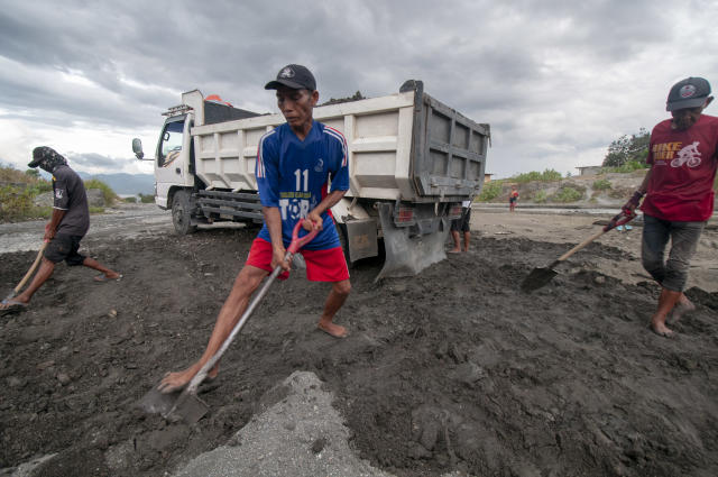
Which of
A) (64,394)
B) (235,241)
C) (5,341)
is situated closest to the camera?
(64,394)

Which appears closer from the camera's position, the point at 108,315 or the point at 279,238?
the point at 279,238

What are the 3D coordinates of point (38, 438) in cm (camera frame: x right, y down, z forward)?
(-165, 103, 175)

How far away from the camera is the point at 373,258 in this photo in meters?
4.95

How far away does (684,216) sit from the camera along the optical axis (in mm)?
2777

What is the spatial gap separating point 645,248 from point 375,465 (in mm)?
3110

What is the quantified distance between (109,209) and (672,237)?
18.2 meters

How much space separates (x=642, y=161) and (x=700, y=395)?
29.4 m

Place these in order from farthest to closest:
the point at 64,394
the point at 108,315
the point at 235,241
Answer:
the point at 235,241 > the point at 108,315 > the point at 64,394

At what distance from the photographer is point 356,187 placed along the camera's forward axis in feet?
13.8

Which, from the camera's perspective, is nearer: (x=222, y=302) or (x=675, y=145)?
(x=675, y=145)

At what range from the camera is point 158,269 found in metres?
4.67

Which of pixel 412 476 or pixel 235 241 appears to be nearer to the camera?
pixel 412 476

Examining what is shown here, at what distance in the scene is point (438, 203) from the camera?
4742 millimetres

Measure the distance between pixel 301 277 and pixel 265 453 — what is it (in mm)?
2843

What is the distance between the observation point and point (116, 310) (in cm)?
340

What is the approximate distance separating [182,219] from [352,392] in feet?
20.7

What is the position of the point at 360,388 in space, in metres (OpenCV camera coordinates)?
(0.01, 0.92, 2.07)

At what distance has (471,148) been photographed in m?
4.96

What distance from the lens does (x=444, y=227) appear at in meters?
4.89

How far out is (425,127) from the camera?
3682 millimetres

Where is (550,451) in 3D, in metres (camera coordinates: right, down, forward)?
(0.92, 1.02, 1.63)

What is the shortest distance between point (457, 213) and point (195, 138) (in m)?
4.94
